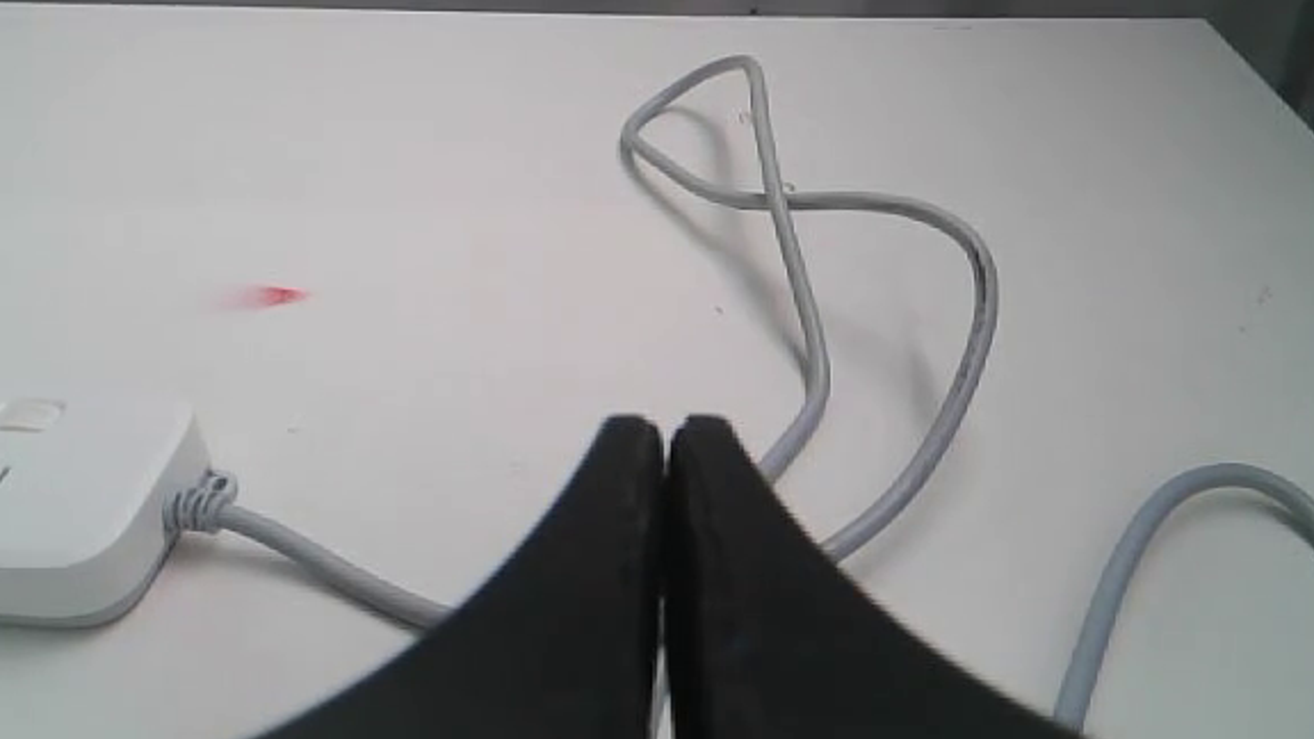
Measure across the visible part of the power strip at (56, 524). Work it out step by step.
Real size: about 7.1 cm
Edges: (49, 622), (68, 390)
Size in the image = sqrt((68 - 49)^2 + (622 - 390)^2) = 233 px
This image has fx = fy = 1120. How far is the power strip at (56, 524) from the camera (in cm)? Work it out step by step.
Distance from the camera = focal length * real size / size in the image = 1120 * 7.1 / 233 = 34.1 cm
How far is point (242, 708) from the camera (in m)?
0.30
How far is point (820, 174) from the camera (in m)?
0.52
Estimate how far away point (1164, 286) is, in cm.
45.2
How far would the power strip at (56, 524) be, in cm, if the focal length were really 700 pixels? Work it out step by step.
Distance from the camera = focal length * real size / size in the image = 700 * 7.1 / 233 = 21.3 cm
